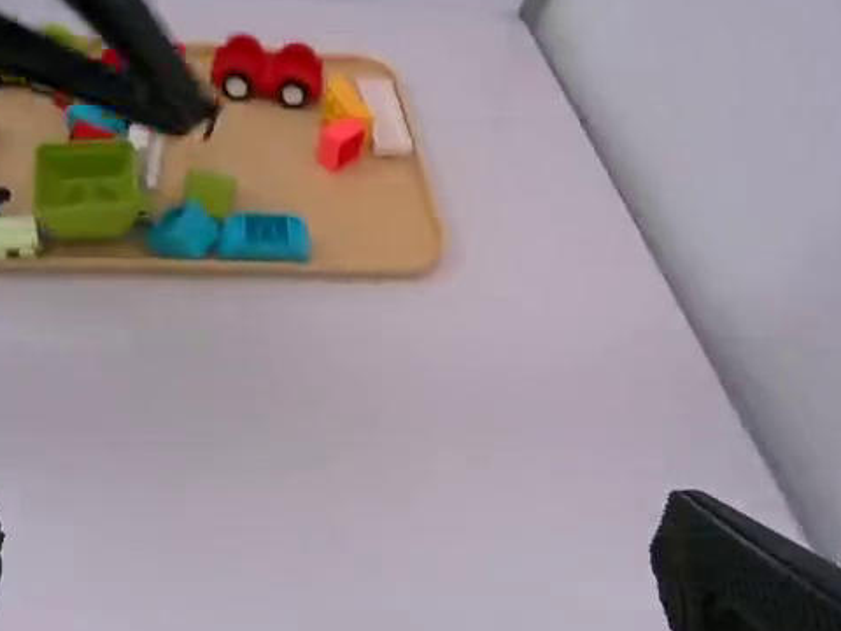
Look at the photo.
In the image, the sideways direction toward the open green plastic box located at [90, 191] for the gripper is left.
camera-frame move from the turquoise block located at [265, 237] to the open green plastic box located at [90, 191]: 0.121 m left, 0.032 m up and 0.007 m forward
